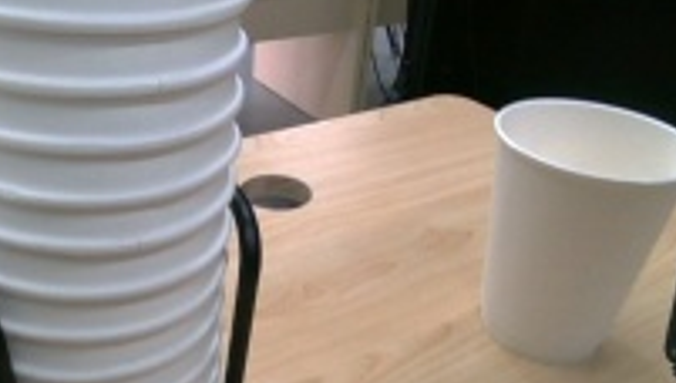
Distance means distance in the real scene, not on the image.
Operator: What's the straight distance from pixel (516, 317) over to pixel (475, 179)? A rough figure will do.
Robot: 19 cm
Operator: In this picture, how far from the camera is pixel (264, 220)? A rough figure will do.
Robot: 47 cm
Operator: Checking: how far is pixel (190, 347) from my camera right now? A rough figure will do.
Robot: 21 cm
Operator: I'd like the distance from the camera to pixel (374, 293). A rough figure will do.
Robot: 41 cm
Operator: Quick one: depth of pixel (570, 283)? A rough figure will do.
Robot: 35 cm
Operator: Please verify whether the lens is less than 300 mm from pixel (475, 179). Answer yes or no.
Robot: no
